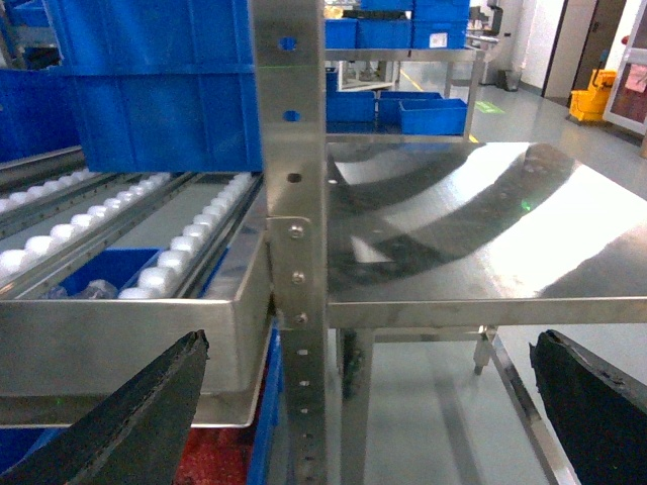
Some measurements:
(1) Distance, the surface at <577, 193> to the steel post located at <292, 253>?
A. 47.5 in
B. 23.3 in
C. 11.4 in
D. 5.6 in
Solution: B. 23.3 in
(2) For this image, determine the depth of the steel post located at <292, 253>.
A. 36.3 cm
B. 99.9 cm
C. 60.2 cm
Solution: A. 36.3 cm
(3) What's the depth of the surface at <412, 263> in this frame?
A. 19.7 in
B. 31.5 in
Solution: A. 19.7 in
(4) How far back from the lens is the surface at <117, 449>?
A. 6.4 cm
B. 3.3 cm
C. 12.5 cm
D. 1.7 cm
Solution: A. 6.4 cm
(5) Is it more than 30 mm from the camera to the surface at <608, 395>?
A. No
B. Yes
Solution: B. Yes
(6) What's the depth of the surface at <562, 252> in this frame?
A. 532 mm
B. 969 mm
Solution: A. 532 mm
